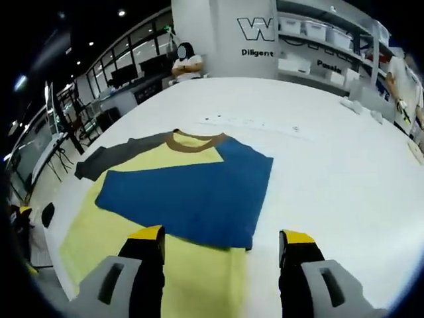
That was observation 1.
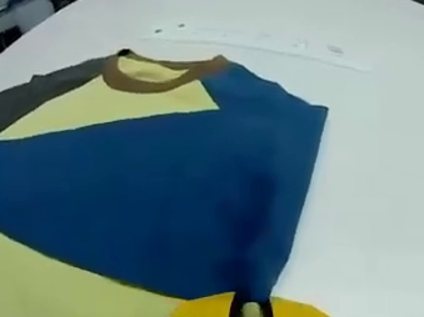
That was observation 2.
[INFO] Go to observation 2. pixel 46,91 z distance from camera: 254 mm
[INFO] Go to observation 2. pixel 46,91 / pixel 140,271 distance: 244 mm
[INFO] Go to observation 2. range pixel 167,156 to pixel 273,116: 76 mm
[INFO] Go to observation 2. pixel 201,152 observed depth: 158 mm
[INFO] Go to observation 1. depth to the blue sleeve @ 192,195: 191 mm
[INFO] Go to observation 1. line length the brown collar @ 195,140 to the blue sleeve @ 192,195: 131 mm
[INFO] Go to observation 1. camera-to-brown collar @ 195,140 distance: 282 mm
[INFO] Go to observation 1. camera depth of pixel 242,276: 114 mm
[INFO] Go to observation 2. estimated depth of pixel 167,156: 160 mm
